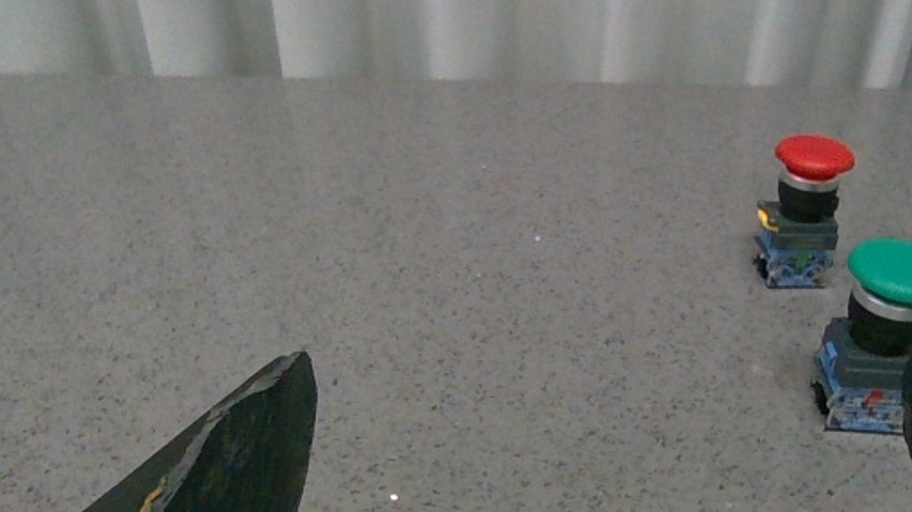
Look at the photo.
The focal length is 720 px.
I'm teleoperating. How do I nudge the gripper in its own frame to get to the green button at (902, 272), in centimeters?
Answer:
Go 12.9 cm right, 7.9 cm down and 14.0 cm forward.
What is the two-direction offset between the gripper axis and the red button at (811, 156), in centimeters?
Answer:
Aligning the claw with the red button at (811, 156) in the tool frame takes 13.1 cm right and 8.1 cm down.
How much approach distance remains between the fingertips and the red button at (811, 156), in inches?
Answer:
9.7 in in the pointing direction.
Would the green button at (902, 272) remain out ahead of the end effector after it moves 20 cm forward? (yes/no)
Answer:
no
